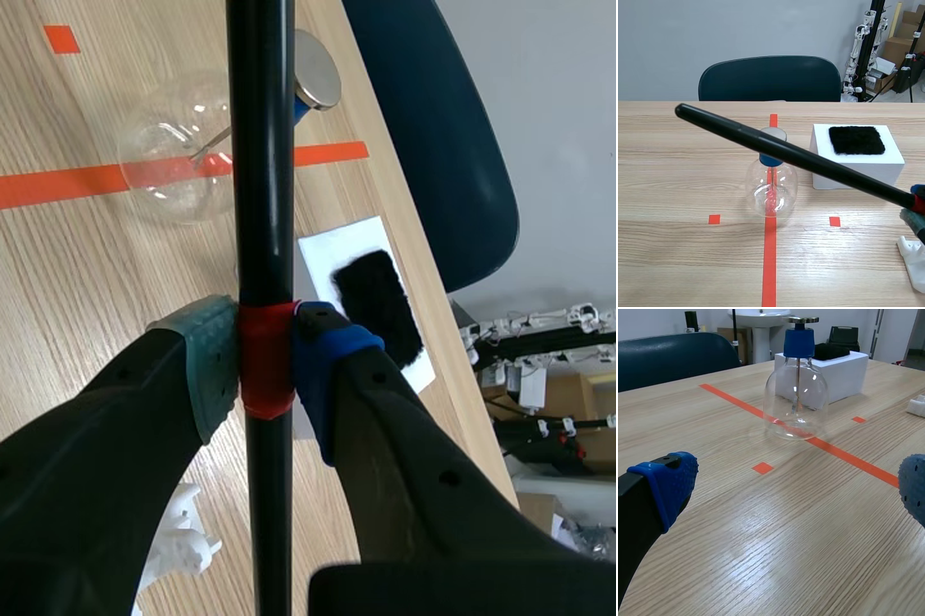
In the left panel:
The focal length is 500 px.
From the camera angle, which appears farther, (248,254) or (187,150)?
(187,150)

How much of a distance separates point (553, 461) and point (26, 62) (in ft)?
8.41

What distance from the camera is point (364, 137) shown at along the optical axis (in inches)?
23.49

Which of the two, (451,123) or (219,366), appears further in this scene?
(451,123)

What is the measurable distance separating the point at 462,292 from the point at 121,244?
5.971 ft

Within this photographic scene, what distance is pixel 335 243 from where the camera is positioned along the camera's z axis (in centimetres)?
39.1

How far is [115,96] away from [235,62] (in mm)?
318

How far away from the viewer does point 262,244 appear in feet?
0.37

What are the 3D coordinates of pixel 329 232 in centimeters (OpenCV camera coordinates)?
(1.6, -5.8, 38.9)

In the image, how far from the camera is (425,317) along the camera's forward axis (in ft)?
2.01

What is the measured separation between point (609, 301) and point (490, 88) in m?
1.00

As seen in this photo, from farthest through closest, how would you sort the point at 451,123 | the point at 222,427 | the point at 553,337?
the point at 553,337
the point at 451,123
the point at 222,427

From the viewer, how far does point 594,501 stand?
2.10m

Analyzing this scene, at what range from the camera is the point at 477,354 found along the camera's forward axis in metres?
2.06

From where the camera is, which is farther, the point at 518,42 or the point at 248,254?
the point at 518,42

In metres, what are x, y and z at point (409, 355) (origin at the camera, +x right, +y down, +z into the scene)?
(0.083, 0.040, 0.416)

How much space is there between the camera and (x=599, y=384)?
2.31m

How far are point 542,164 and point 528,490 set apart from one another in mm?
1517

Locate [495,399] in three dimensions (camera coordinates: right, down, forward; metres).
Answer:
(0.829, 0.399, 2.204)

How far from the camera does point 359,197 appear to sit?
1.842 ft

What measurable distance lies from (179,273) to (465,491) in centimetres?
34.0

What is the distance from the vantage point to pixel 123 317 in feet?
1.12

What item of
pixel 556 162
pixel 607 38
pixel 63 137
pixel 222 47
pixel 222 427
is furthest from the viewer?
pixel 556 162
